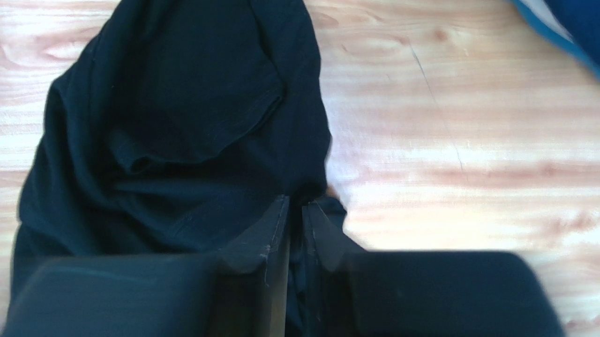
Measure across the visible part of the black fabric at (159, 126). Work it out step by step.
Real span ≈ 20.8 cm
Edges: (35, 158), (318, 87)
Span in pixels = √((318 − 35)² + (158 − 87)²) = 292 px
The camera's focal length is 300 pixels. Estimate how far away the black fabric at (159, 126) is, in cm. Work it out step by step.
Distance from the camera = focal length × real span / span in pixels = 300 × 20.8 / 292 = 21.4 cm
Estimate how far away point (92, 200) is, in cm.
21.9
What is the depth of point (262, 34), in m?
0.217
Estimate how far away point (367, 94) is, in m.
0.236
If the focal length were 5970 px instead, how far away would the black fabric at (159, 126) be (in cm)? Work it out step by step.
Distance from the camera = focal length × real span / span in pixels = 5970 × 20.8 / 292 = 425.3 cm
